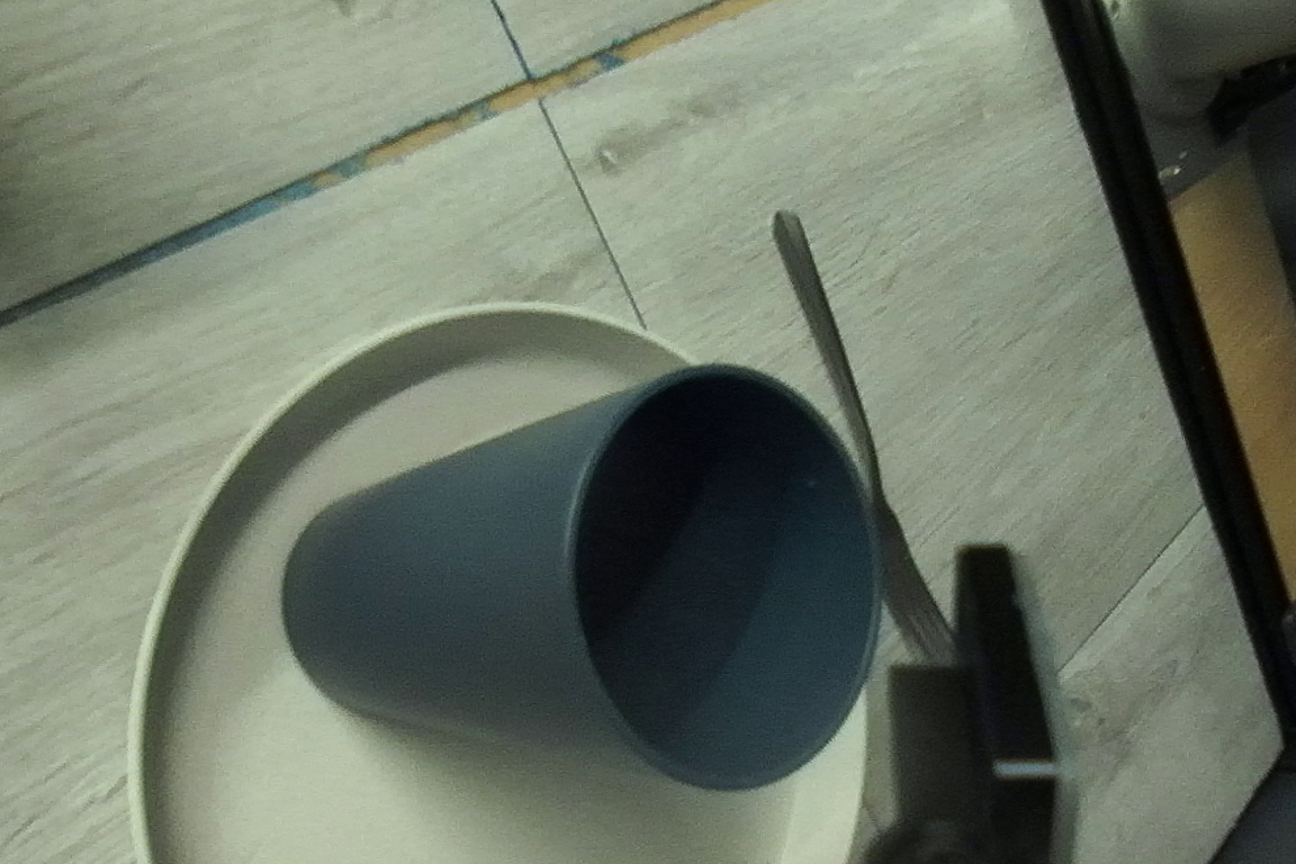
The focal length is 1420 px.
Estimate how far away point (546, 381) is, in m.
0.44
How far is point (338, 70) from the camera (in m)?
0.40
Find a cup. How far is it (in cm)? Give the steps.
Position in the image: (562, 617)
Opposite edges: (550, 743), (625, 390)
Size in pixels = √((625 - 550)² + (743 - 390)²) = 361 px
True size ≈ 7.5 cm
Depth = focal length · true size / size in pixels = 1420 · 7.5 / 361 = 29.5 cm
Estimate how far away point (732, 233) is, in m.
0.50
